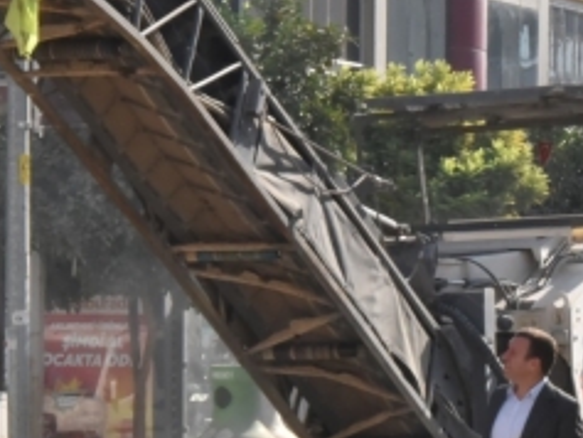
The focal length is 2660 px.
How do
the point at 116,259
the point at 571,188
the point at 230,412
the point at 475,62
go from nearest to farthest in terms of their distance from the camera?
1. the point at 230,412
2. the point at 116,259
3. the point at 571,188
4. the point at 475,62

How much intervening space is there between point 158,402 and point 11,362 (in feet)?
11.6

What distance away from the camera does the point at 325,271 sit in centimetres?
1582

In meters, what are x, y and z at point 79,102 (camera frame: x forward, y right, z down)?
(15.40, -1.23, -0.68)

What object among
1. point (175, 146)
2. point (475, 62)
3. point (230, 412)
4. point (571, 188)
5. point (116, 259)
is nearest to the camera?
point (175, 146)

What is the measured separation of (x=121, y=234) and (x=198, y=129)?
8666 mm

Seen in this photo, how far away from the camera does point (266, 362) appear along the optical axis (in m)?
16.8

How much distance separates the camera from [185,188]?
15836 millimetres

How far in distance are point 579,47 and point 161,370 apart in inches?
776

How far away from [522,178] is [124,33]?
14.1 metres

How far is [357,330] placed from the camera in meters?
16.1

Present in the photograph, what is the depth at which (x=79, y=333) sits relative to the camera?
23.9 metres

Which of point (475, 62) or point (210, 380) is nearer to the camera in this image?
point (210, 380)

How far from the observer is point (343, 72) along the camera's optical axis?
26.9 m

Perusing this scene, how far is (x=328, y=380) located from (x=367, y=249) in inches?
40.5

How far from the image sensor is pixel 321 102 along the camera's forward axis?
25438mm

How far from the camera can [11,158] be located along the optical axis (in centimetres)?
1929

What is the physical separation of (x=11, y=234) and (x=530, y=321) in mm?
4066

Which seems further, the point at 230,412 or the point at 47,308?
the point at 47,308

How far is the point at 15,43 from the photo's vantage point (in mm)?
14306

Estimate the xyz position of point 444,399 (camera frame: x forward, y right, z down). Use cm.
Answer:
(1677, 96, 114)

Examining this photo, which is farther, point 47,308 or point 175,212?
point 47,308

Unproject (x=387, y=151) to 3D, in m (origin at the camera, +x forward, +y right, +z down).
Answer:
(25.47, 0.92, -0.65)
